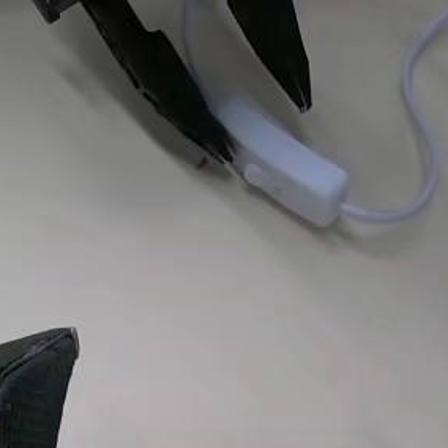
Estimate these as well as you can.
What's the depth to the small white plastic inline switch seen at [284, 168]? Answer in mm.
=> 227
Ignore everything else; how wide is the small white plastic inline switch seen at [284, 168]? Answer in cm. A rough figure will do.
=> 2
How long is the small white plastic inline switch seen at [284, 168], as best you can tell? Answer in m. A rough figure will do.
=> 0.06
